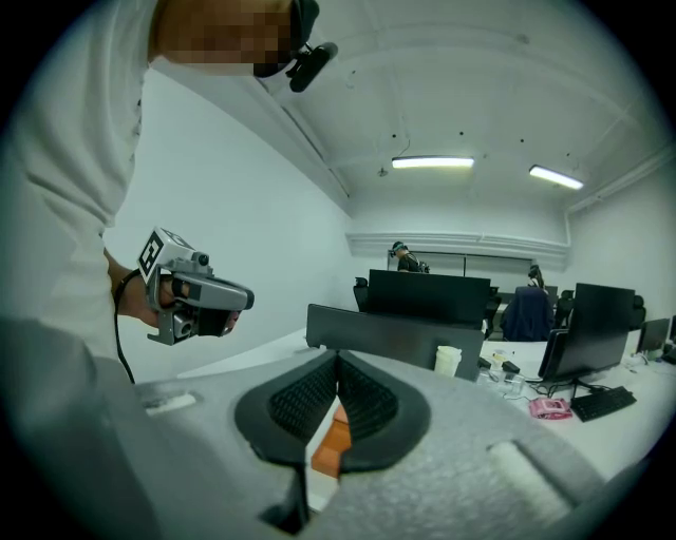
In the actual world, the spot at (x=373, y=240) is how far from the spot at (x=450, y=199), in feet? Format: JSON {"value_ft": 6.6}
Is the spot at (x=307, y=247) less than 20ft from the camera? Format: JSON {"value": true}
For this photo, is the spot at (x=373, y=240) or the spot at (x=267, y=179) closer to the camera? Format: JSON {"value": "spot at (x=267, y=179)"}
